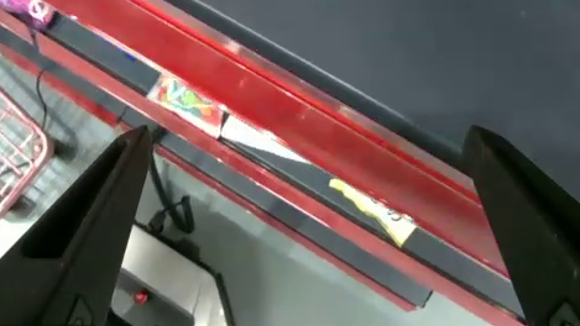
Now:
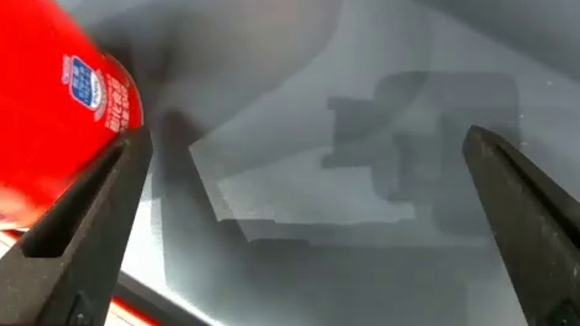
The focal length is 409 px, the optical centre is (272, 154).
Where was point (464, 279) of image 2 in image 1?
[416, 20]
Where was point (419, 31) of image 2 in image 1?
out of view
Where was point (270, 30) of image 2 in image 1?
out of view
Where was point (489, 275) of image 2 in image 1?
[434, 18]
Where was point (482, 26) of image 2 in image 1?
out of view
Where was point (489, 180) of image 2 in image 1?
on the gripper
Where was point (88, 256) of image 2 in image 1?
on the gripper
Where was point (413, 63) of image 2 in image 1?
out of view
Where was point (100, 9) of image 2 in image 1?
out of view
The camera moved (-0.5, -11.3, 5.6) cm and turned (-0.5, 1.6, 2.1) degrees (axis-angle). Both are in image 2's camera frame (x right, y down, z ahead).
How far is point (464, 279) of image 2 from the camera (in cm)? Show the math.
Same point in image 1: (416, 20)
Lens distortion: small
With the camera's turn undone = (416, 20) rotated by (0.5, -1.6, -2.1) degrees = (399, 12)
Shift in y = 12 - 279 = -267 px
Pixels from centre = 12 - 154 = -142 px
Depth = (focal length * move down - pixels from centre * move ahead) / shift = (409 * (-11.3) - (-142) * 5.6) / (-267) = (-4621.7 - (-795.2)) / (-267) = -3826.5 / (-267) = 14.3 cm
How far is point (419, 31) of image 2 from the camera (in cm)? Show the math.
Same point in image 1: out of view, so can't triangulate
Depth by eye ≈ 16.0 cm
